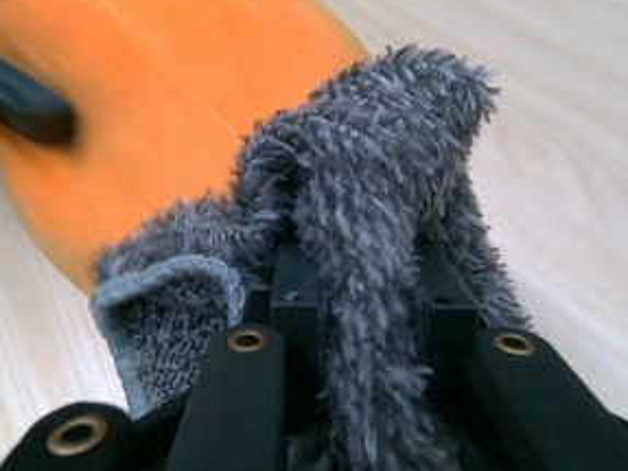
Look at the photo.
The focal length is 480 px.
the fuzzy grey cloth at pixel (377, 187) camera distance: 7.8 centimetres
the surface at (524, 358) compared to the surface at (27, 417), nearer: the surface at (524, 358)
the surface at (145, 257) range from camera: 9.6 centimetres
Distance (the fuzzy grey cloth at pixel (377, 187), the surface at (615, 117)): 19.2 centimetres
